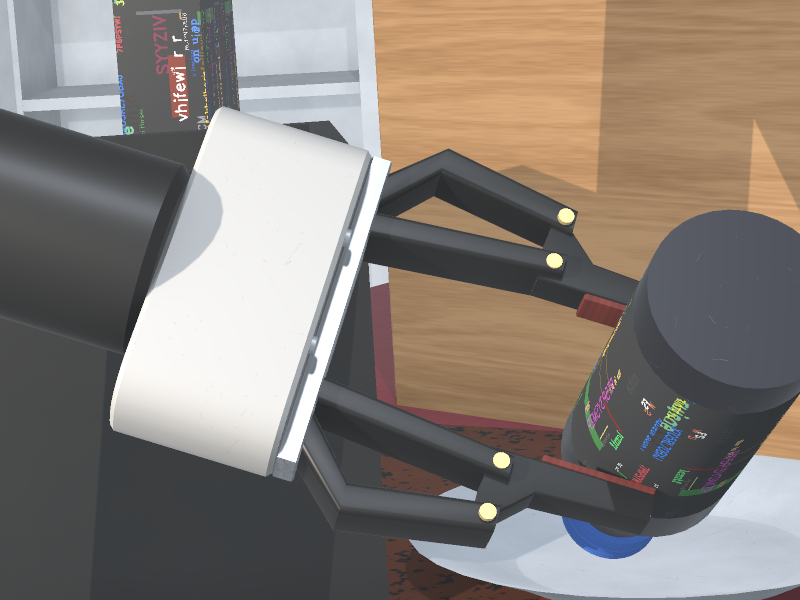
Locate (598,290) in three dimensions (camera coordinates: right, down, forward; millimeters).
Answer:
(55, -3, 593)

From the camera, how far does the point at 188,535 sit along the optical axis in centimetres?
98.2

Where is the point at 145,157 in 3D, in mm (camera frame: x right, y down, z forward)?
(-68, -38, 575)

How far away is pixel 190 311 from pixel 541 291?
0.334 feet

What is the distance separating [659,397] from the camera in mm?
529

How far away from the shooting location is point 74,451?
38.17 inches

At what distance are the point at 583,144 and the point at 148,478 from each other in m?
0.442

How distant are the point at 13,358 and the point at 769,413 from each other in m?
0.507

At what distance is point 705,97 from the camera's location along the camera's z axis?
49.05 inches

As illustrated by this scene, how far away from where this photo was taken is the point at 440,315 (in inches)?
55.67

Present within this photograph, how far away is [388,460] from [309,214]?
73.8cm

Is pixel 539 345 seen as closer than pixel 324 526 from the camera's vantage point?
No

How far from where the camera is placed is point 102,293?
22.03 inches

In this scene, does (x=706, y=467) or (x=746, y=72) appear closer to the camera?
(x=706, y=467)

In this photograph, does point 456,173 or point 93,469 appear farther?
point 93,469

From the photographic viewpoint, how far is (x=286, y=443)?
558 mm

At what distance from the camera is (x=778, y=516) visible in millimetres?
1117
